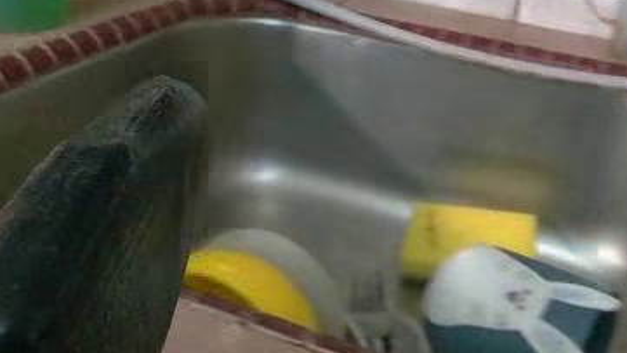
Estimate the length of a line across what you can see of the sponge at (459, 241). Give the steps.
Physical span ≈ 9.0 cm
Opposite edges: (405, 241), (535, 241)
Apparent span = 535 − 405 = 130 px
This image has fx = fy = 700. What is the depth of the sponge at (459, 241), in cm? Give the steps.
Distance = focal length × physical span ÷ apparent span = 700 × 9.0 ÷ 130 = 48.5 cm
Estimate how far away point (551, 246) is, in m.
0.497
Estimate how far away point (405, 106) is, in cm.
52.0
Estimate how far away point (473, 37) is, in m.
0.509
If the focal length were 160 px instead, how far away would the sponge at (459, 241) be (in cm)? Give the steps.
Distance = focal length × physical span ÷ apparent span = 160 × 9.0 ÷ 130 = 11.1 cm
